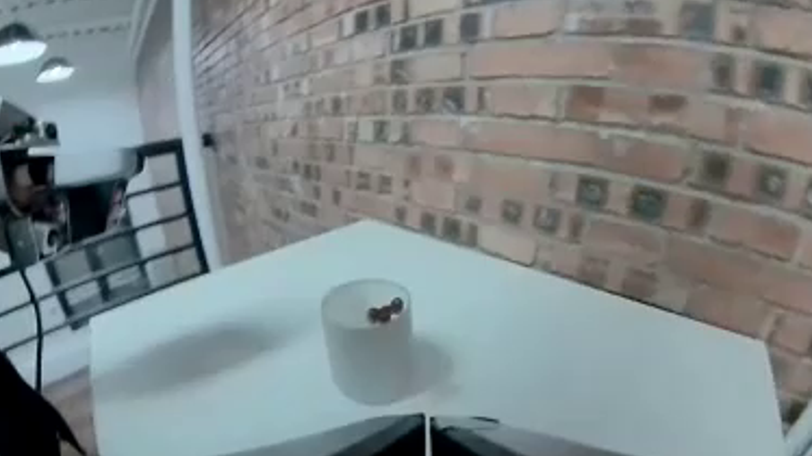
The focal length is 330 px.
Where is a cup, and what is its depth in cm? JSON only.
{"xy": [365, 339], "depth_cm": 26.4}
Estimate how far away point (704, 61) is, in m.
0.30
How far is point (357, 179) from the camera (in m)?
0.81
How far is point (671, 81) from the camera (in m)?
0.33
